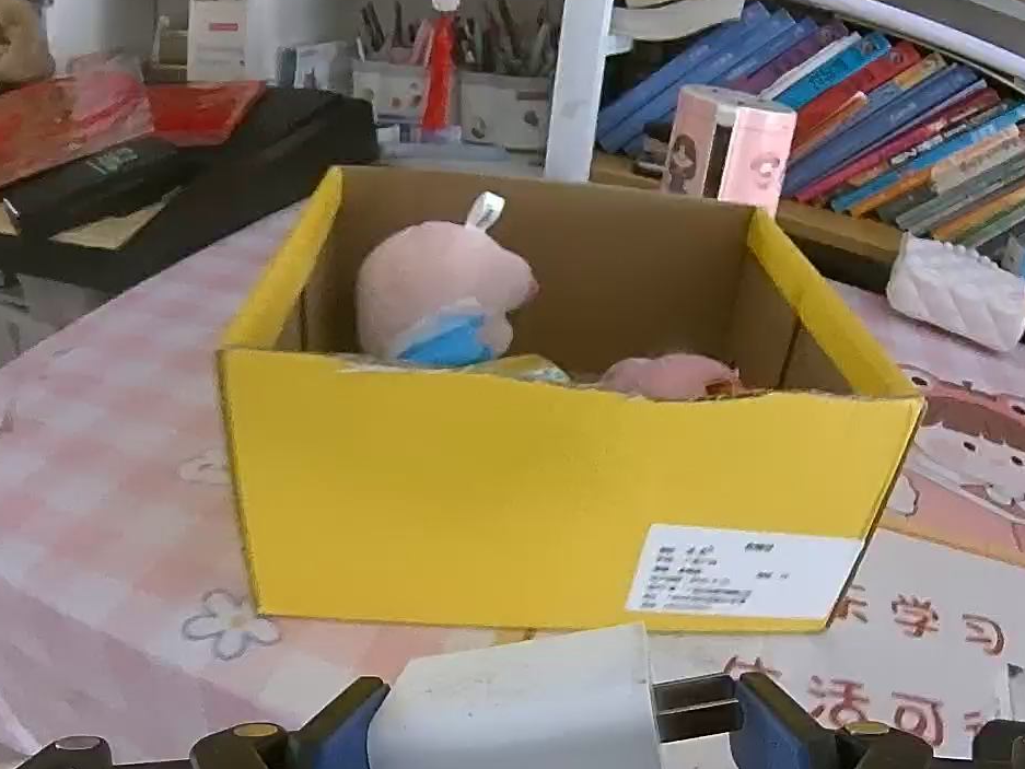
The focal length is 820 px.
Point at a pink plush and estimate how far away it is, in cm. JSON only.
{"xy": [663, 373], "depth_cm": 39.0}
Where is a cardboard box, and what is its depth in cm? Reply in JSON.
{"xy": [389, 491], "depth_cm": 26.8}
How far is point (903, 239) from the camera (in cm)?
72.1
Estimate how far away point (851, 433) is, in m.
0.272
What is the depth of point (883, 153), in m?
0.702
